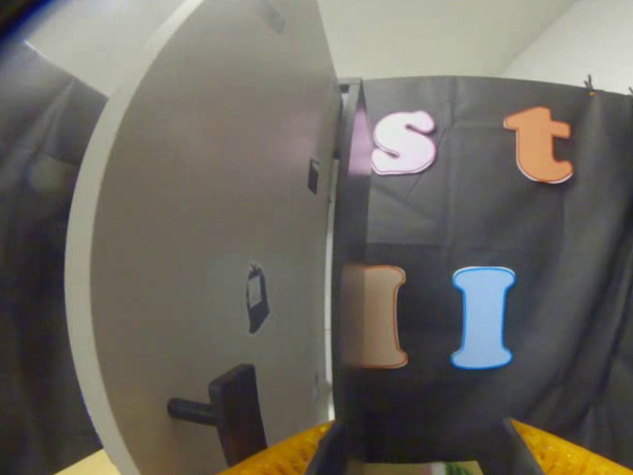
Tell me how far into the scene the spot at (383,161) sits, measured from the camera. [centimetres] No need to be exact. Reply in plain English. Close to 80 cm.
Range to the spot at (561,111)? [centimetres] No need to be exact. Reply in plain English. Roughly 63 cm.
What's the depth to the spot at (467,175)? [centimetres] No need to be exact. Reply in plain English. It's about 72 cm away.
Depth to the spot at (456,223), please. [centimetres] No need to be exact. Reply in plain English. The spot at (456,223) sits about 72 cm away.
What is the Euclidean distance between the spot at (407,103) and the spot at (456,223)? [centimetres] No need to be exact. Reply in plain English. Roughly 39 cm.
